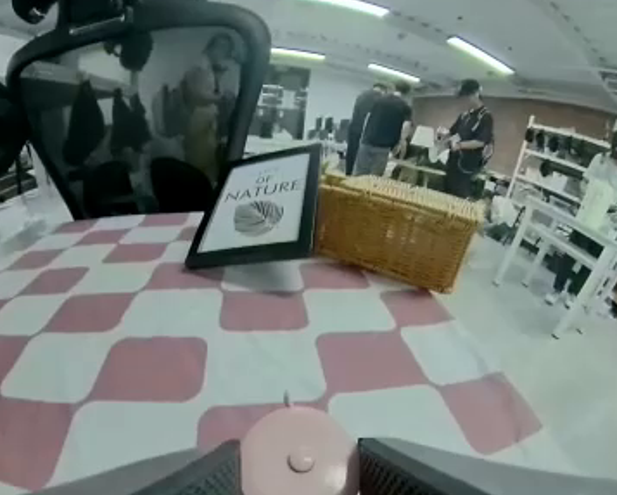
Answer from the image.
Find the distance between pixel <187, 248> and the camera. Tell me briefly.
Answer:
I'd estimate 34.7 cm.
How far off is pixel <158, 265> from whoever took this picture? Tell me briefly.
Answer:
The camera is 29.8 cm from pixel <158, 265>.
Is pixel <204, 120> or is pixel <443, 386> the farther one from the camera? Tell me briefly.
Answer:
Pixel <204, 120> is more distant.
How far is pixel <505, 310> from me, looking through this camera? Tell me briefly.
Answer:
I'd estimate 163.6 cm.
depth of pixel <460, 341>
Tell me briefly.
Answer:
It's 22.9 cm away.
what depth is pixel <498, 457> at
Tell me briefly.
Answer:
Maybe 11.9 cm.
